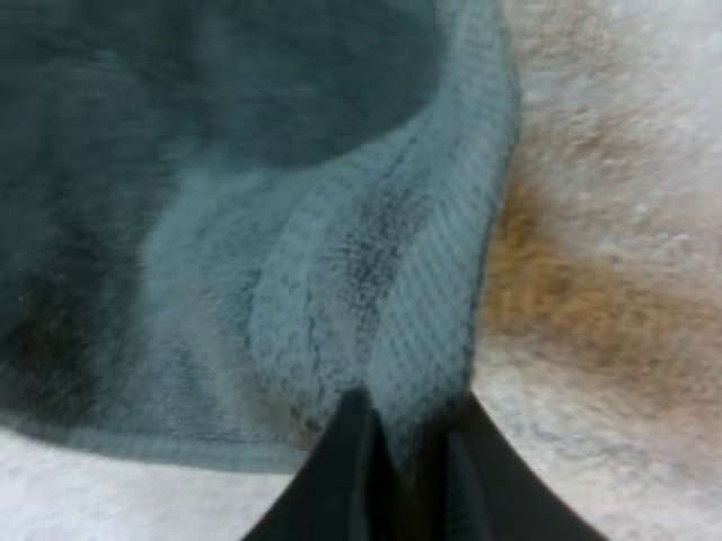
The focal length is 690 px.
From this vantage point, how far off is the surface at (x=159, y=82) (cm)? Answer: about 29.1 cm
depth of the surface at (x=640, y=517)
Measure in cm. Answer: about 23.7 cm
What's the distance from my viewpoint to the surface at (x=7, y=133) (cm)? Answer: about 31.1 cm
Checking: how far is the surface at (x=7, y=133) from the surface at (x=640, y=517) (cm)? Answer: about 30.4 cm
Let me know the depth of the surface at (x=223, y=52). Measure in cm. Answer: about 27.7 cm
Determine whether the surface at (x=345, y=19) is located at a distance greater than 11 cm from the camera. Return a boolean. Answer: true
